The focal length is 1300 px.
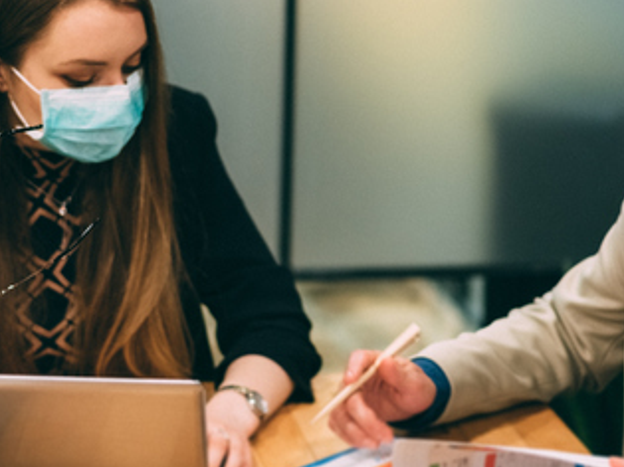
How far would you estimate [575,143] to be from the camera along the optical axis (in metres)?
2.62

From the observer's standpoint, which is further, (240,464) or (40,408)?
(240,464)

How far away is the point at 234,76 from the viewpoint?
2495mm

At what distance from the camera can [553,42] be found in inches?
101

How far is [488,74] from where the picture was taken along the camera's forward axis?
8.43 feet

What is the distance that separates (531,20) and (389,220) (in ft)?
1.60

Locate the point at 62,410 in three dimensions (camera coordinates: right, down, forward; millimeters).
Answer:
(-239, 170, 1263)

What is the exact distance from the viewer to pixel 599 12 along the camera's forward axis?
256cm

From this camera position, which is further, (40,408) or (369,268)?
(369,268)

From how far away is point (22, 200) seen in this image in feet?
5.94

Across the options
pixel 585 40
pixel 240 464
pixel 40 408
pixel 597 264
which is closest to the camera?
pixel 40 408

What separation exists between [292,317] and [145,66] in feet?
1.35

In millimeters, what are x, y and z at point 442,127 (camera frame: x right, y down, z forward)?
(260, -211, 2585)

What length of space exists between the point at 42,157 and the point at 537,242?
3.87 ft

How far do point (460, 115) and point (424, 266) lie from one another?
0.32 meters

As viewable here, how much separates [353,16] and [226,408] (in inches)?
43.2

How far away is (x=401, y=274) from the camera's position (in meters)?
2.65

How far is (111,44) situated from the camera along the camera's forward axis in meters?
1.73

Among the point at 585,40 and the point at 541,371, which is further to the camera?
the point at 585,40

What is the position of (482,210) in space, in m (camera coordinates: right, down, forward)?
(0.35, -0.05, 2.63)

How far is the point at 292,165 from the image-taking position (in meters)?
2.55

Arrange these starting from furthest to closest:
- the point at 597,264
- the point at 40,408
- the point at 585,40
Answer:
the point at 585,40
the point at 597,264
the point at 40,408

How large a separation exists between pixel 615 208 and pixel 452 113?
0.40 meters
